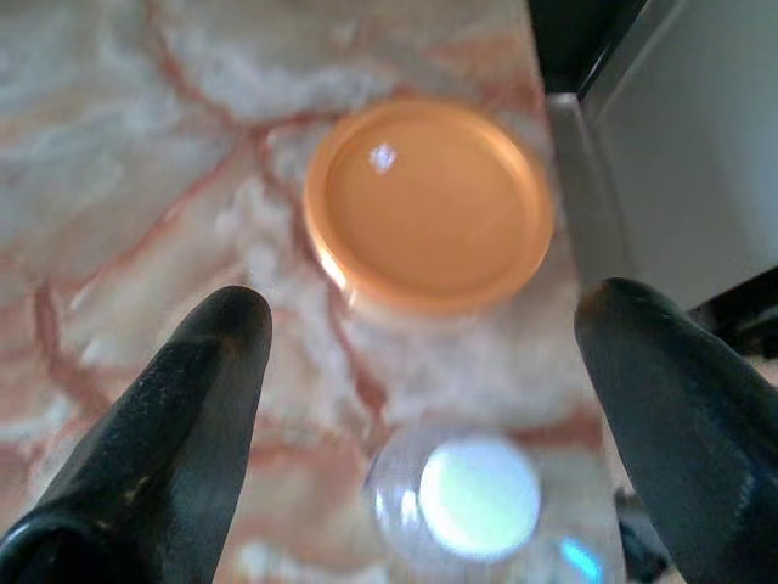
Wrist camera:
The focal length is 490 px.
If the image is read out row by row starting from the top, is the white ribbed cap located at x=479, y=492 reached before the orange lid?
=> no
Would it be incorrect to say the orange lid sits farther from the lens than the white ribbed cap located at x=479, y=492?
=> no
